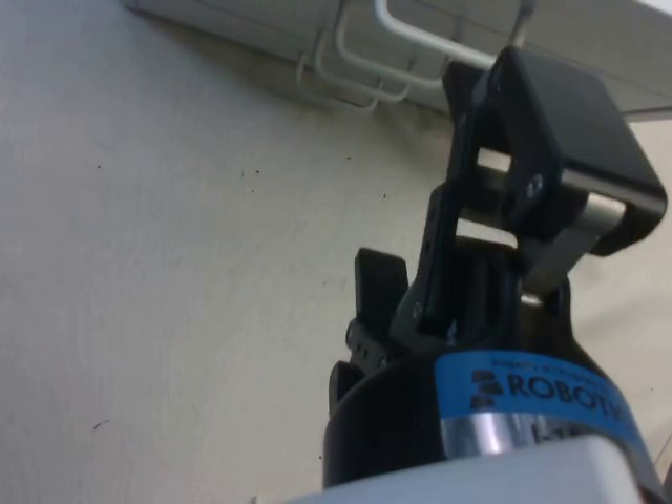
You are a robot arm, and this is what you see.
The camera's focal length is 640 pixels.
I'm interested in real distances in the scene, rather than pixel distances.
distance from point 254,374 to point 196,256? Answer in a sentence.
The straight-line distance between point 254,374 and point 196,256 is 12 centimeters.

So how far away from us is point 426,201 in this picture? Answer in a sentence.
Relative to the camera, point 426,201 sits at a depth of 59 centimeters.

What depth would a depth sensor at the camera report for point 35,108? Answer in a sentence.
Judging by eye, point 35,108 is 52 centimeters from the camera.

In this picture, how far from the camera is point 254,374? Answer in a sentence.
The photo places point 254,374 at a depth of 58 centimeters.

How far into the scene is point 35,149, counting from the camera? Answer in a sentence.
Point 35,149 appears at a camera distance of 52 centimeters.

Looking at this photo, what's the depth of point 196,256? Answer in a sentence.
In this image, the depth of point 196,256 is roughly 56 centimeters.

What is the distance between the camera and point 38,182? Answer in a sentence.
Point 38,182 has a depth from the camera of 52 centimeters.

